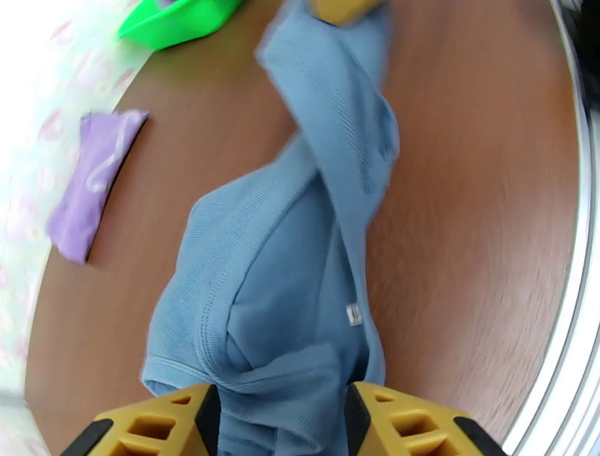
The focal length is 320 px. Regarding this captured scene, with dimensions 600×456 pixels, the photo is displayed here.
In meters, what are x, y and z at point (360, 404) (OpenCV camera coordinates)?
(0.016, 0.046, 0.073)

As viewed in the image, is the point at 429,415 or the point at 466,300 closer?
the point at 429,415

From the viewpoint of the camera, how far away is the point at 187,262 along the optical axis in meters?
0.227

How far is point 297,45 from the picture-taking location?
0.445ft

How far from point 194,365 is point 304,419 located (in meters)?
0.084

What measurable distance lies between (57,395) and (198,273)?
1.350 feet

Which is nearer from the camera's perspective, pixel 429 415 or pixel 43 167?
pixel 429 415

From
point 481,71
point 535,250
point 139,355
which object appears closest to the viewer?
point 535,250

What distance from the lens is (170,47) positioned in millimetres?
493

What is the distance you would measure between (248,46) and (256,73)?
7.3 centimetres

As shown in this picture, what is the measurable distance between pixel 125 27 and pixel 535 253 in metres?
0.704

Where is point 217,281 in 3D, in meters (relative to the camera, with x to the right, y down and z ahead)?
(-0.054, 0.035, 0.203)

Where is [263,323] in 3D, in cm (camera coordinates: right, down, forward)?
(-2.2, 5.8, 19.0)

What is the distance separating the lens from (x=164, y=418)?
2.36 inches

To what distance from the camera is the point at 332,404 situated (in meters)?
0.157

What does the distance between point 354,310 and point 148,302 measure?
0.219m

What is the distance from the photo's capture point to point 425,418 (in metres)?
0.063

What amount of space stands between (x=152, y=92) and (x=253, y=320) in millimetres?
436

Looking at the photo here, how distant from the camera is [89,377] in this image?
12.00 inches

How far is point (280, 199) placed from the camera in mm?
203

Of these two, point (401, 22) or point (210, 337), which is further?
point (401, 22)

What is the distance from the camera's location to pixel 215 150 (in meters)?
0.319

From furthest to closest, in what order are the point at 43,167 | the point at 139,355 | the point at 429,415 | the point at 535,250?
the point at 43,167 > the point at 139,355 > the point at 535,250 > the point at 429,415
